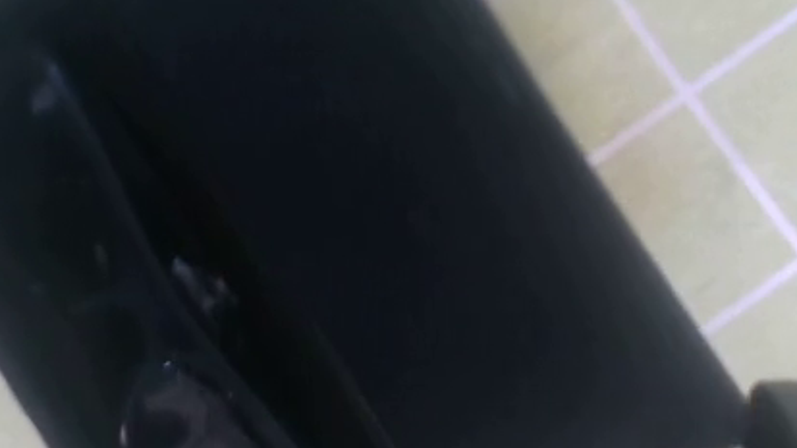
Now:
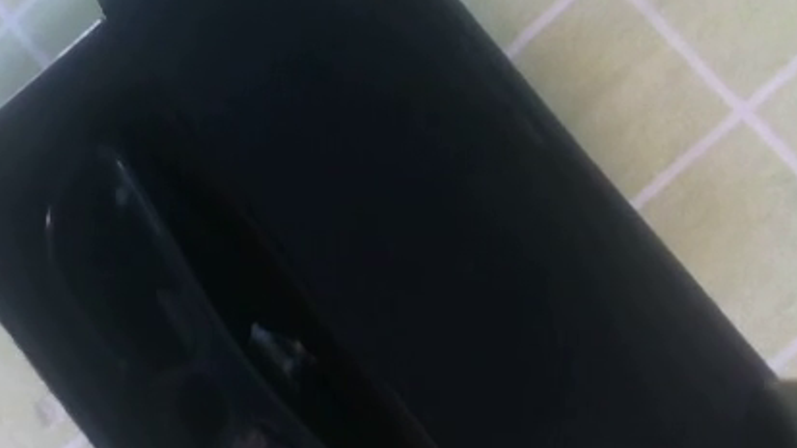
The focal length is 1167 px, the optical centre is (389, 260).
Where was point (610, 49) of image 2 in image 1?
[566, 16]
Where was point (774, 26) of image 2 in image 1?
[726, 13]
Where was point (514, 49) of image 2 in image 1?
hidden
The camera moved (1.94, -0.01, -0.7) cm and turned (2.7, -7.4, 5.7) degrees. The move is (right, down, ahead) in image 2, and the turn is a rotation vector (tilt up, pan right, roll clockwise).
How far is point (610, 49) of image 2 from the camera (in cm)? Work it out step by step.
Match in image 1: (566, 16)
Lens distortion: small
Corrected for the turn = (566, 16) rotated by (-2.7, 7.4, -5.7) degrees = (698, 43)
Disparity in x = 698 - 610 = 88 px
Pixels from centre = 698 - 389 = 309 px
Depth = (focal length * move right - pixels from centre * move ahead) / disparity = (1167 * 1.94 - 309 * (-0.7)) / 88 = (2263.98 - (-216.3)) / 88 = 2480.28 / 88 = 28.2 cm
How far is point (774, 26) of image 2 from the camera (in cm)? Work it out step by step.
Match in image 1: (726, 13)
Lens distortion: small
Corrected for the turn = (726, 13) rotated by (-2.7, 7.4, -5.7) degrees = (867, 19)
Disparity in x = 867 - 774 = 93 px
Pixels from centre = 867 - 389 = 478 px
Depth = (focal length * move right - pixels from centre * move ahead) / disparity = (1167 * 1.94 - 478 * (-0.7)) / 93 = (2263.98 - (-334.6)) / 93 = 2598.58 / 93 = 27.9 cm
